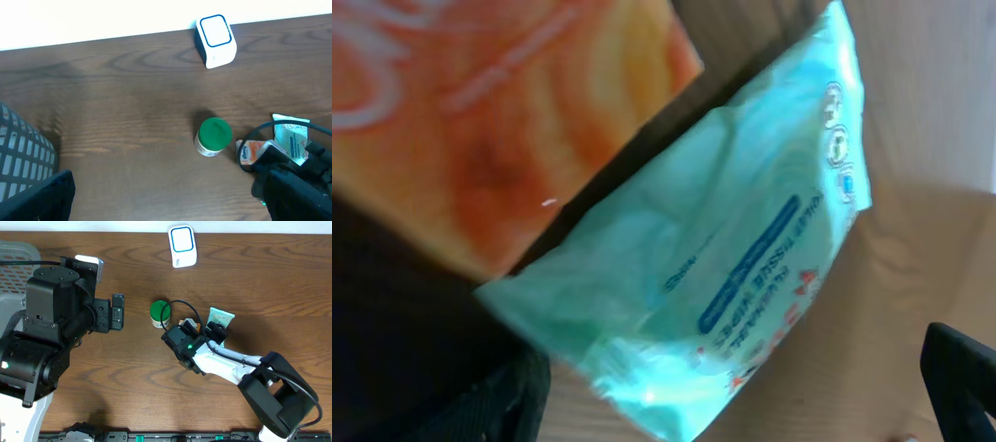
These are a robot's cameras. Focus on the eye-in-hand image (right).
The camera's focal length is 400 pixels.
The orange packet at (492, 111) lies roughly 7.2 centimetres from the fingertips.
